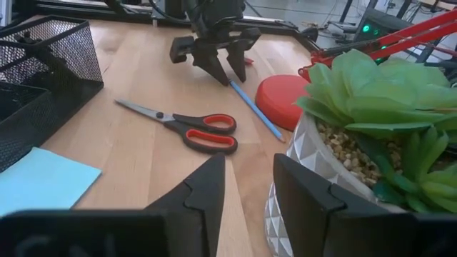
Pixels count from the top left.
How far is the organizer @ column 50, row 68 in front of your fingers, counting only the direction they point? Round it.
approximately 18 cm
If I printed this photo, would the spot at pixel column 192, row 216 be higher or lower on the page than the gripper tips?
lower
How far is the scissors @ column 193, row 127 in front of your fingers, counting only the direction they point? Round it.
approximately 20 cm
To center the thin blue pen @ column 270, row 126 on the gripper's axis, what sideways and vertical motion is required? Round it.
right by 5 cm, down by 6 cm
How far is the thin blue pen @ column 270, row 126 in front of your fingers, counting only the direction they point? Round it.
approximately 22 cm
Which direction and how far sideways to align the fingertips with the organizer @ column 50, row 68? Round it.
left by 22 cm
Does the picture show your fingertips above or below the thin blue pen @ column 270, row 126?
below
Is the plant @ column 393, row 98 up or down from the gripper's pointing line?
up
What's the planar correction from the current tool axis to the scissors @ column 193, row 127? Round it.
left by 6 cm, down by 5 cm
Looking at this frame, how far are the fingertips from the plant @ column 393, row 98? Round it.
approximately 8 cm
